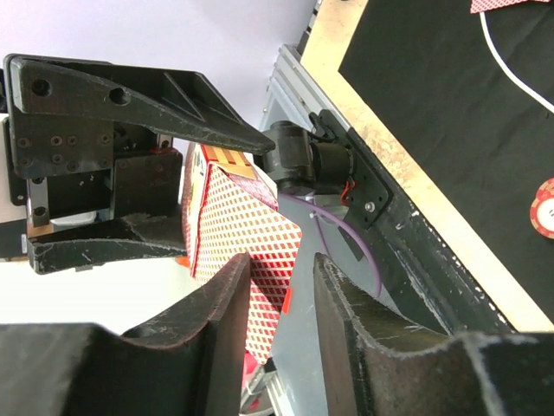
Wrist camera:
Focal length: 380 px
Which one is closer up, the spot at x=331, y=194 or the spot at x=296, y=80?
The spot at x=331, y=194.
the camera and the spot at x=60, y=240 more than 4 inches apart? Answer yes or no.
Yes.
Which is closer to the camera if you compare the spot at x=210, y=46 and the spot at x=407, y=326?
The spot at x=407, y=326.
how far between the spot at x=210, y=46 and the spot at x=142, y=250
21.1 inches.
